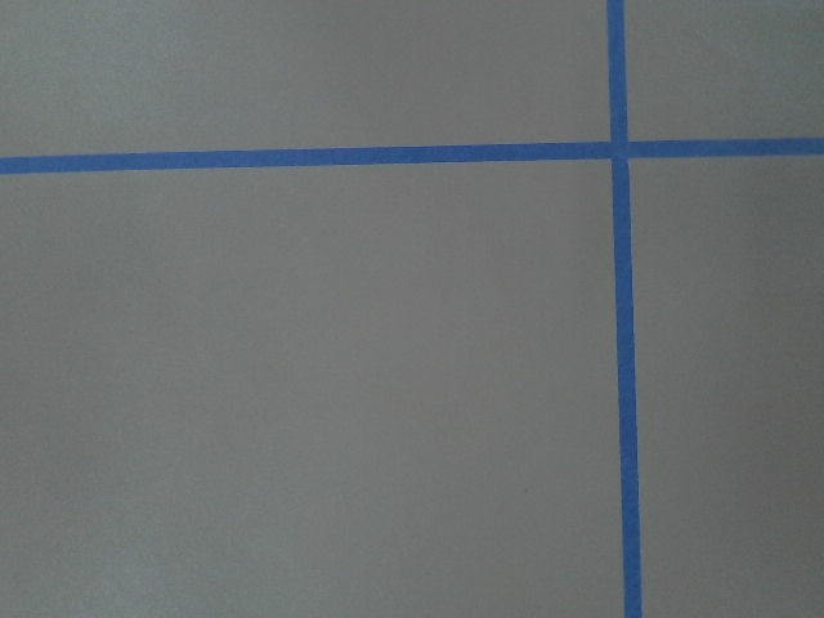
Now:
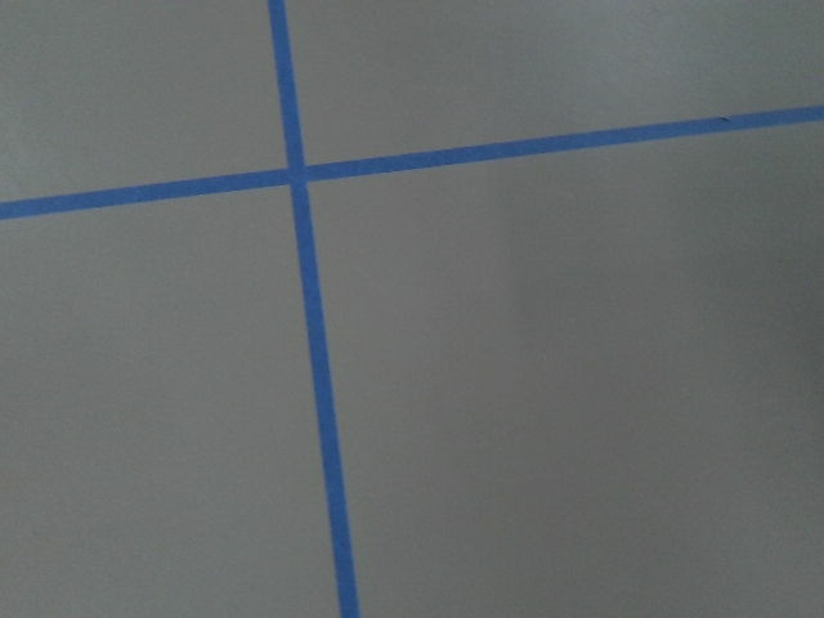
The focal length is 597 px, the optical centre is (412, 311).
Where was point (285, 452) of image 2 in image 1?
[576, 418]
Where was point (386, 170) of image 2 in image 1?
[707, 154]
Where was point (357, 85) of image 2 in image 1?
[688, 61]
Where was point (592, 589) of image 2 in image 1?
out of view
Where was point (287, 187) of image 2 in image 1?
[606, 161]
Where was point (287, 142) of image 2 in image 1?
[611, 115]
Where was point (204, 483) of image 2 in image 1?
[499, 435]
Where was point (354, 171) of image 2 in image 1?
[675, 152]
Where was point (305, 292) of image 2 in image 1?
[612, 269]
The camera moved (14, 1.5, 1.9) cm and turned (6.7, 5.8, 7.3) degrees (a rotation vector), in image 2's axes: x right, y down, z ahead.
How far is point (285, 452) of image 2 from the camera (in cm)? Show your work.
In image 1: (576, 418)
Lens distortion: small
Corrected for the turn = (576, 418) rotated by (-6.7, -5.8, -7.3) degrees = (533, 470)
Disparity in x = 533 − 285 = 248 px
Pixels from centre = 533 − 412 = 121 px
Depth = (focal length × move right − pixels from centre × move ahead) ÷ disparity = (597 × 14 − 121 × 1.9) ÷ 248 = (8358 − 229.9) ÷ 248 = 8128.1 ÷ 248 = 32.8 cm
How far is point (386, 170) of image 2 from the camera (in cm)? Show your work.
In image 1: (707, 154)
Lens distortion: small
Corrected for the turn = (707, 154) rotated by (-6.7, -5.8, -7.3) degrees = (613, 202)
Disparity in x = 613 − 386 = 227 px
Pixels from centre = 613 − 412 = 201 px
Depth = (focal length × move right − pixels from centre × move ahead) ÷ disparity = (597 × 14 − 201 × 1.9) ÷ 227 = (8358 − 381.9) ÷ 227 = 7976.1 ÷ 227 = 35.1 cm
